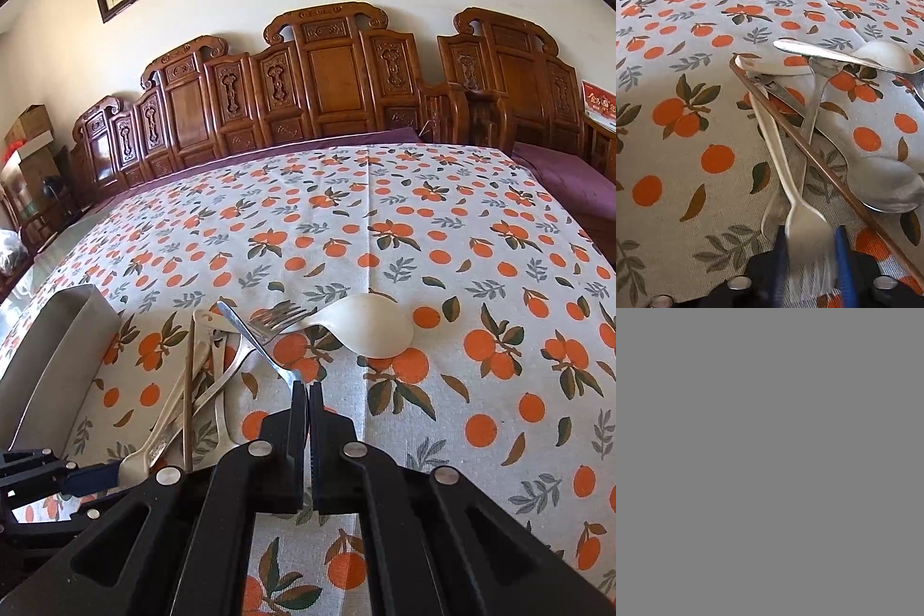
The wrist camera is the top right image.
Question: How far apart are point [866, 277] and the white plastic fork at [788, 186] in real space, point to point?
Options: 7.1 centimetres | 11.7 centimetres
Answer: 7.1 centimetres

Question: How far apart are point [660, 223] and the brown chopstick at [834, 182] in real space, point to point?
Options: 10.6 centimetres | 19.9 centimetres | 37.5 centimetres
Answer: 10.6 centimetres

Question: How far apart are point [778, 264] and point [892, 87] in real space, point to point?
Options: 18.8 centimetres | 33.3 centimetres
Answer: 18.8 centimetres

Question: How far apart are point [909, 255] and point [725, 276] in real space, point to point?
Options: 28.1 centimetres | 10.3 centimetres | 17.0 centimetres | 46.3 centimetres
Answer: 10.3 centimetres

